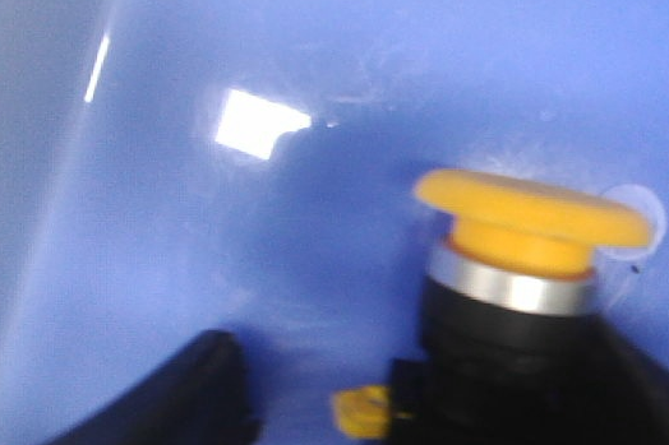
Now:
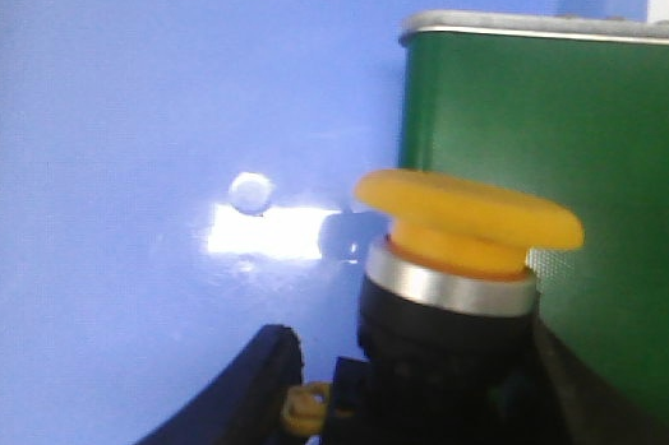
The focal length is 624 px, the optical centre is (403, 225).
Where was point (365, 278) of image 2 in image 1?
on the gripper
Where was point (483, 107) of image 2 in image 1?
out of view
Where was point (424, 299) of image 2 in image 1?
moved
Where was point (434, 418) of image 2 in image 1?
moved
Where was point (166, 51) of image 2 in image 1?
out of view
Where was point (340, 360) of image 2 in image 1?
on the gripper
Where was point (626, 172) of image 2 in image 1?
out of view
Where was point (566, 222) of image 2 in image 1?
moved
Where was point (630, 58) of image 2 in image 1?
out of view
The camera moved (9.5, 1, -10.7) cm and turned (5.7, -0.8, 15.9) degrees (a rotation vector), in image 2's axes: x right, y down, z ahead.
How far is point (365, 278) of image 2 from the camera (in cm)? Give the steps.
In image 1: it moves with the camera, so can't triangulate
Estimated depth ≈ 11.1 cm
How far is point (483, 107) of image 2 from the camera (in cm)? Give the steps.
In image 1: out of view, so can't triangulate
Estimated depth ≈ 17.0 cm
